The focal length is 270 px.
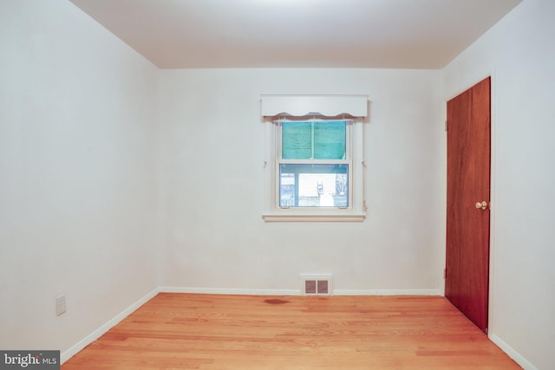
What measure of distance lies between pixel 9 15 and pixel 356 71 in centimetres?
283

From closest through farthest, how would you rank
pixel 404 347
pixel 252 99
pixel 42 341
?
pixel 42 341, pixel 404 347, pixel 252 99

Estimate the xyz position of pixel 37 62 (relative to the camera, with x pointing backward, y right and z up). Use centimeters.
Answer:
(-167, -151, 77)

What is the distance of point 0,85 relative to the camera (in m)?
1.46

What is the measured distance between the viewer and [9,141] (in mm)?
1507

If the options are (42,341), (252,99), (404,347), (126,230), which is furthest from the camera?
(252,99)

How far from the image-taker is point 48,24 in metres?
1.74

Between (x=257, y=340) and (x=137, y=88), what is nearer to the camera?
(x=257, y=340)

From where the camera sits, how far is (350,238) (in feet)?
9.73

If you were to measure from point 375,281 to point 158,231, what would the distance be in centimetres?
251

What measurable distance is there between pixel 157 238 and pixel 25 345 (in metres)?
1.49

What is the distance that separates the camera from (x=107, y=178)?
2.28 meters

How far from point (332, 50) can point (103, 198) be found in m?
2.47

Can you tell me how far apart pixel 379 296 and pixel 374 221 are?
0.82 m

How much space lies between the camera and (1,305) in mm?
1458

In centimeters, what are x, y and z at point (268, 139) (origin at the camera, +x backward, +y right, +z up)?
(-298, -10, 52)

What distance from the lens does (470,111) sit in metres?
2.42

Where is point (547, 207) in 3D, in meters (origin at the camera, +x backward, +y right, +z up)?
(-1.66, 1.69, -0.14)

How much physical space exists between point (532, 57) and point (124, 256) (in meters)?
3.59

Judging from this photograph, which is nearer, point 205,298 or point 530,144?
point 530,144

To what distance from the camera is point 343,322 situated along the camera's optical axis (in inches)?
93.4

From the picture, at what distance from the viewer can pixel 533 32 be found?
5.87ft

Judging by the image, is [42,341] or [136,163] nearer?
[42,341]
